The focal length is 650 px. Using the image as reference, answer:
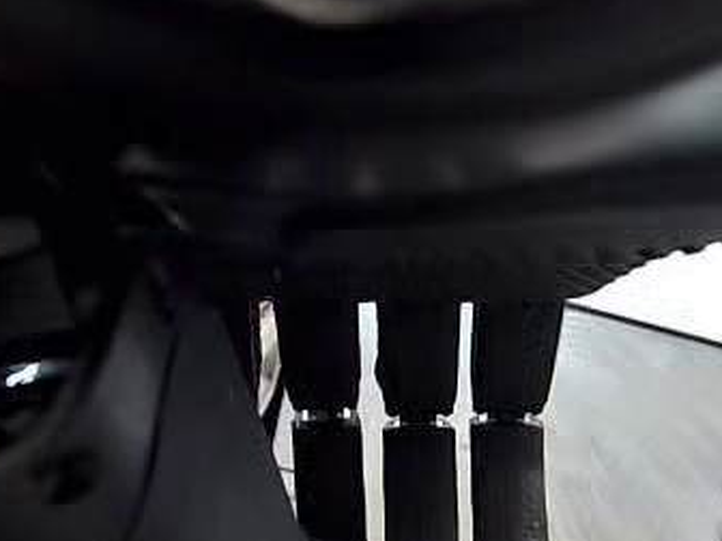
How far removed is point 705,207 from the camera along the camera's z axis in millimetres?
61

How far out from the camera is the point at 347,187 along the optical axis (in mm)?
54

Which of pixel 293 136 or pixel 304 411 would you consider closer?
pixel 293 136

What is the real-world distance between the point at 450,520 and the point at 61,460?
95 mm

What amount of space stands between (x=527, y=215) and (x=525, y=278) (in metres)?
0.016

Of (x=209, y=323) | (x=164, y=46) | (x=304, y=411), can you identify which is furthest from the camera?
(x=304, y=411)

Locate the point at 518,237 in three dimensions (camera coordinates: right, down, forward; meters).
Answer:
(0.015, -0.003, 0.062)

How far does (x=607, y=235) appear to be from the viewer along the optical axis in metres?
0.064

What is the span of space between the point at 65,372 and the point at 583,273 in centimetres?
5.4

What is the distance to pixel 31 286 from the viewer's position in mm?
57

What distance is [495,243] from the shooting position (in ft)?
0.210

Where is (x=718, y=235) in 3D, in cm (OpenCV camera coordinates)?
(3.6, -0.3, 6.5)

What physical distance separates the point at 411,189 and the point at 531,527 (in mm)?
99

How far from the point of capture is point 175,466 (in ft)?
0.195

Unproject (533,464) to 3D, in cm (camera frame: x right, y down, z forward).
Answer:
(3.7, 4.2, 13.3)

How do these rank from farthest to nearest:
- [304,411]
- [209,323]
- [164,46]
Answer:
[304,411] → [209,323] → [164,46]

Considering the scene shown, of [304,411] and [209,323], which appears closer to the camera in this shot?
[209,323]

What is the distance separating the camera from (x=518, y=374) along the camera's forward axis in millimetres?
132

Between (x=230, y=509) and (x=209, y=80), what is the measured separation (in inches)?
1.67

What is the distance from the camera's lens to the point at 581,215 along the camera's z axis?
0.198 ft

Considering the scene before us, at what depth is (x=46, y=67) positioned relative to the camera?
4.8 centimetres

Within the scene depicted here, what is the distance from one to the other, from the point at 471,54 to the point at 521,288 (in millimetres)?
32
